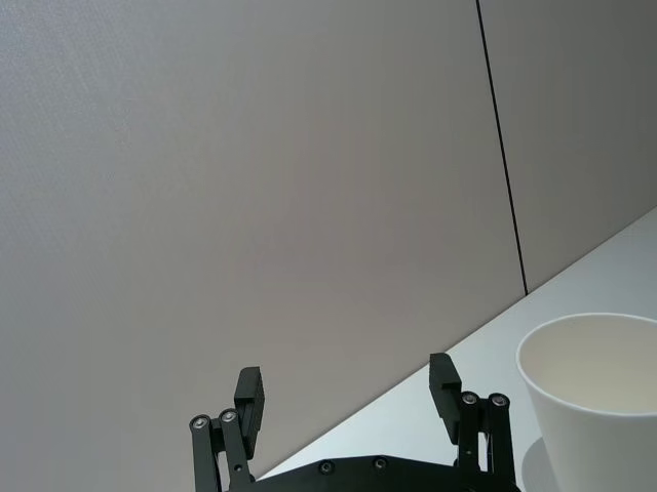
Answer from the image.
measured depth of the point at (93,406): 284 mm
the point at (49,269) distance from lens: 260 mm
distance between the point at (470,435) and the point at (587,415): 83 mm
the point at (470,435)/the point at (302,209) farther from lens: the point at (302,209)
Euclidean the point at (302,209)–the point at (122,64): 164 mm
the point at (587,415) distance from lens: 186 mm
